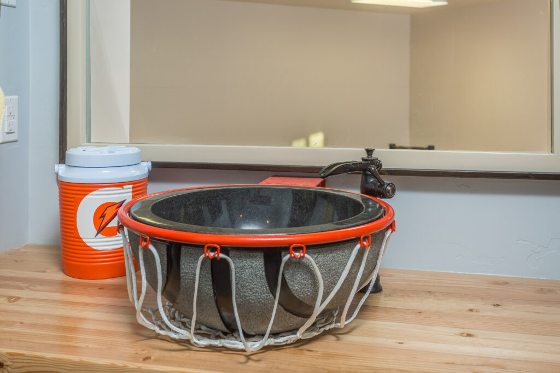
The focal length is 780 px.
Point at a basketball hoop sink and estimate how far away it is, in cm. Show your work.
Pixel: (257, 254)
Endpoints: (132, 254), (380, 252)
Apparent size = √((380 − 132)² + (254 − 252)²) = 248 px
True size ≈ 40.6 cm
Depth = focal length × true size / apparent size = 780 × 40.6 / 248 = 127.7 cm
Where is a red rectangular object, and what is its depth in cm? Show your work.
Pixel: (294, 181)
Endpoints: (259, 182), (324, 182)
Apparent size = 324 − 259 = 65 px
True size ≈ 14.3 cm
Depth = focal length × true size / apparent size = 780 × 14.3 / 65 = 171.6 cm
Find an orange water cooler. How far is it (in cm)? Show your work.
Pixel: (96, 207)
Endpoints: (84, 278), (108, 146)
Apparent size = √((108 − 84)² + (278 − 146)²) = 134 px
True size ≈ 28.2 cm
Depth = focal length × true size / apparent size = 780 × 28.2 / 134 = 164.1 cm
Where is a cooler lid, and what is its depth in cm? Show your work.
Pixel: (103, 156)
Endpoints: (66, 157), (140, 155)
Apparent size = √((140 − 66)² + (157 − 155)²) = 74 px
True size ≈ 15.6 cm
Depth = focal length × true size / apparent size = 780 × 15.6 / 74 = 164.4 cm
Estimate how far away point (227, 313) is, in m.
1.268
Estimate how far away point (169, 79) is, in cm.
183.9
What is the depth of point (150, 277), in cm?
130.2
